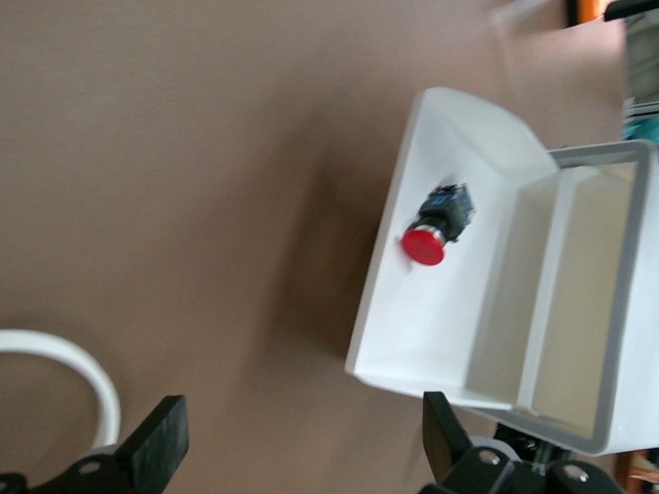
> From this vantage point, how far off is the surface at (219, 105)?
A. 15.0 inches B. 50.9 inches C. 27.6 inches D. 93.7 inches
A
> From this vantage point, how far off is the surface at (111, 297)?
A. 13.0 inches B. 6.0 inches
A
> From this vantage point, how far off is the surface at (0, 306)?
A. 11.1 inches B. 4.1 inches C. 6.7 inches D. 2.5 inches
A
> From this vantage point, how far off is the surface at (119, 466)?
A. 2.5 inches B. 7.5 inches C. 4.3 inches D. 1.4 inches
C
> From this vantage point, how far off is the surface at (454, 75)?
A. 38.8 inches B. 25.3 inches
B
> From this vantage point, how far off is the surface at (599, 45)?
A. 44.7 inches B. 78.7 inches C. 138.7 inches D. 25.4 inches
A
